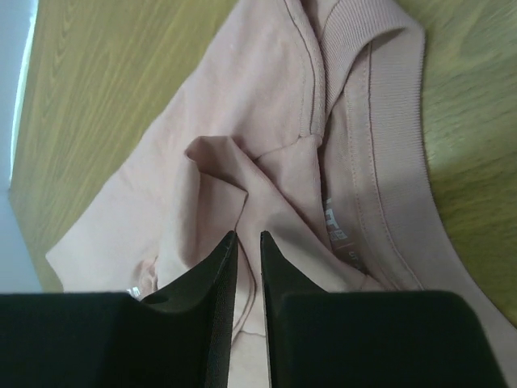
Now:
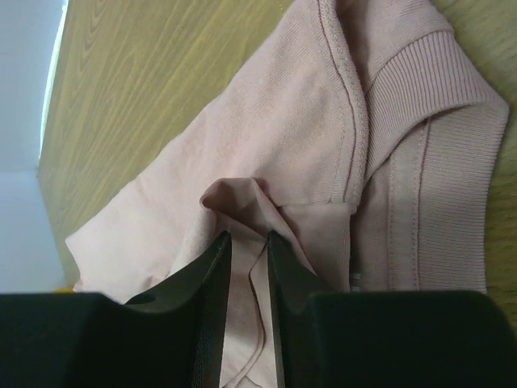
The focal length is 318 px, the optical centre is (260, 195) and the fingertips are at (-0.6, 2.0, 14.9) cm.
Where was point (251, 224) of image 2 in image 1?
[231, 180]
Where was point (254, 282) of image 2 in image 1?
[240, 237]
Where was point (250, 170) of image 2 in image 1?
[229, 129]
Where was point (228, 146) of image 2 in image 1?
[206, 114]
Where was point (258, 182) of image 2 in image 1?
[235, 140]
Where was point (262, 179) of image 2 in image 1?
[239, 135]
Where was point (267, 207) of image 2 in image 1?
[245, 161]
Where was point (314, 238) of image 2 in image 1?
[289, 177]
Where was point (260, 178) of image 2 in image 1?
[237, 135]
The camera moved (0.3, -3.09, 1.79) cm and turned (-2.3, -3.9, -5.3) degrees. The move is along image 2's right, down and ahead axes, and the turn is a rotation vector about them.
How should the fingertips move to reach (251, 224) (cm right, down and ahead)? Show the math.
Match in image 1: (231, 180)
Lens distortion: small
Without the rotation = (231, 180) rotated by (2.3, 3.9, 5.3) degrees = (255, 166)
Shift in y = 166 - 224 = -58 px
Pixels from centre = 166 - 195 = -29 px
Depth = (focal length * move down - pixels from centre * move ahead) / shift = (318 * (-3.09) - (-29) * 1.79) / (-58) = (-982.62 - (-51.91)) / (-58) = -930.71 / (-58) = 16.0 cm
Right of the camera = (x - centre x) * depth / focal length = (251 - 260) * 16.0 / 318 = -0.5 cm
Down from the camera = (y - centre y) * depth / focal length = (224 - 195) * 16.0 / 318 = 1.5 cm
From the fingertips = (right, down, depth) - fingertips = (-0.5, 1.5, 16.0) - (-0.6, 2.0, 14.9) = (0.1, -0.5, 1.1) cm
Between the fingers? maybe
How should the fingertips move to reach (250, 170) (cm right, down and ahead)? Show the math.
Match in image 1: (229, 129)
Lens distortion: small
Without the rotation = (229, 129) rotated by (2.3, 3.9, 5.3) degrees = (257, 114)
Shift in y = 114 - 170 = -56 px
Pixels from centre = 114 - 195 = -81 px
Depth = (focal length * move down - pixels from centre * move ahead) / shift = (318 * (-3.09) - (-81) * 1.79) / (-56) = (-982.62 - (-144.99)) / (-56) = -837.63 / (-56) = 15.0 cm
Right of the camera = (x - centre x) * depth / focal length = (250 - 260) * 15.0 / 318 = -0.5 cm
Down from the camera = (y - centre y) * depth / focal length = (170 - 195) * 15.0 / 318 = -1.2 cm
From the fingertips = (right, down, depth) - fingertips = (-0.5, -1.2, 15.0) - (-0.6, 2.0, 14.9) = (0.1, -3.2, 0.1) cm
Between the fingers? no
